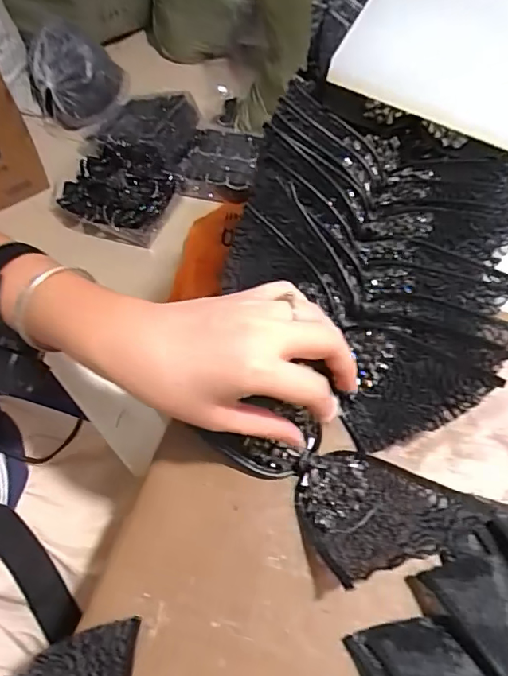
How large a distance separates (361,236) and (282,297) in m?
0.137

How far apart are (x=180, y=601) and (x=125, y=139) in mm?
1212

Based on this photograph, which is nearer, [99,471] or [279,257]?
[279,257]

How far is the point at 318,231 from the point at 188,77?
56.27 inches

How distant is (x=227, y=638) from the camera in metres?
0.328

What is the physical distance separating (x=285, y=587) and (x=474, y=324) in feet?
0.725

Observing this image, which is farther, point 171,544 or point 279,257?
point 279,257

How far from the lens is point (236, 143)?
1.409m

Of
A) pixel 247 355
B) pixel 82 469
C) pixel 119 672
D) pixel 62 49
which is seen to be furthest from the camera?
pixel 62 49

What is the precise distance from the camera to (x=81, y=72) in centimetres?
139.1

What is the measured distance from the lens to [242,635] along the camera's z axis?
1.076 ft

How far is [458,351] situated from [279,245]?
0.149 metres

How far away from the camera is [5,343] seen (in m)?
0.368

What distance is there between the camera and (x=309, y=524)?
34.6cm

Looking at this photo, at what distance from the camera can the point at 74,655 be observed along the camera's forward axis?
32.0cm

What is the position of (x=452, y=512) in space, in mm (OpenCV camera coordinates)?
(125, 110, 324)

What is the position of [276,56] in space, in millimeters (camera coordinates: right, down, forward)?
(57, -711, 1307)

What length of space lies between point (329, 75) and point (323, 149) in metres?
0.057

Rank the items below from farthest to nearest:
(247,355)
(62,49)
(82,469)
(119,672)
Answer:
(62,49) > (82,469) > (119,672) > (247,355)

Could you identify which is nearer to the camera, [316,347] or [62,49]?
[316,347]

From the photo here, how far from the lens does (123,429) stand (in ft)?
1.470

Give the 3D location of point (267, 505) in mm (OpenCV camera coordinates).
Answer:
(9, 117, 362)

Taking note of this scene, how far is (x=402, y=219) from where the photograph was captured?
0.414m
